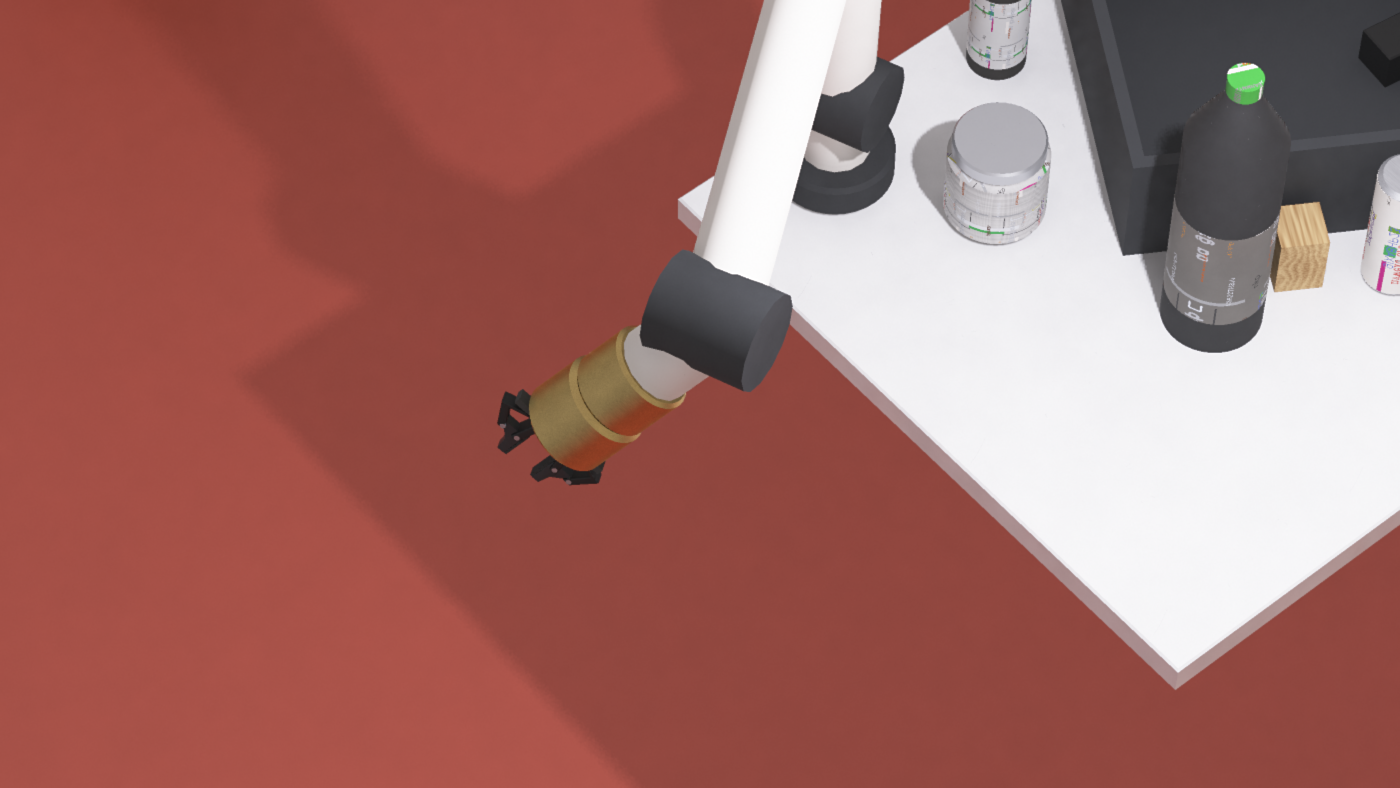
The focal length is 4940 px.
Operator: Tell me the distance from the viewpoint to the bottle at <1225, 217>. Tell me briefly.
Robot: 13 feet.
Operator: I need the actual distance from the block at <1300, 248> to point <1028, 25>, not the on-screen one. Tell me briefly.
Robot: About 1 foot.
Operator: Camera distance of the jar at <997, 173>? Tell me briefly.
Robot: About 14 feet from the camera.
